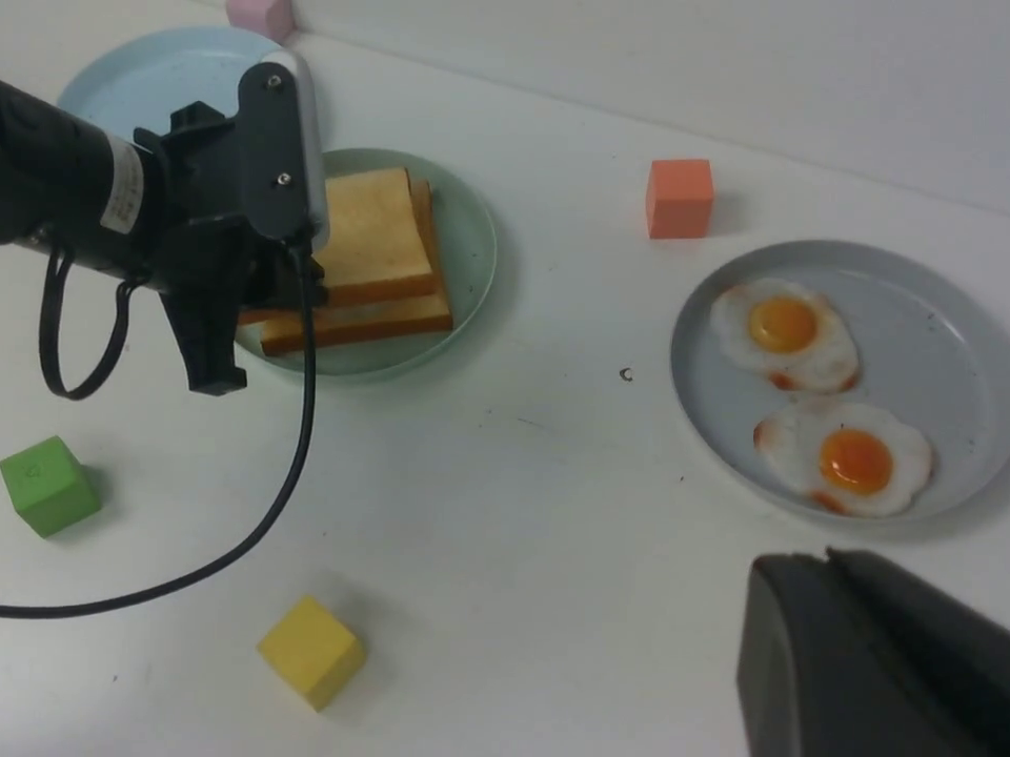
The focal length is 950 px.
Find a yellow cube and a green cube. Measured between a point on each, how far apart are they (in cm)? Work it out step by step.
Yellow cube: pixel (311, 650), depth ≈ 45.3 cm
Green cube: pixel (54, 497), depth ≈ 50.9 cm
Offset across the image ≈ 15.9 cm
Depth offset = 50.9 - 45.3 = 5.6 cm
Distance = √(offset across the image² + depth offset²) = √(15.9² + 5.6²) = 16.9 cm
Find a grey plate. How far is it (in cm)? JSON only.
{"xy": [943, 376], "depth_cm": 54.6}
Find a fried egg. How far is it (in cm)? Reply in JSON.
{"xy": [844, 453], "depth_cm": 51.6}
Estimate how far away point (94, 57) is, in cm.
75.0
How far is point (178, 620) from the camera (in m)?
0.50
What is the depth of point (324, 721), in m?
0.47
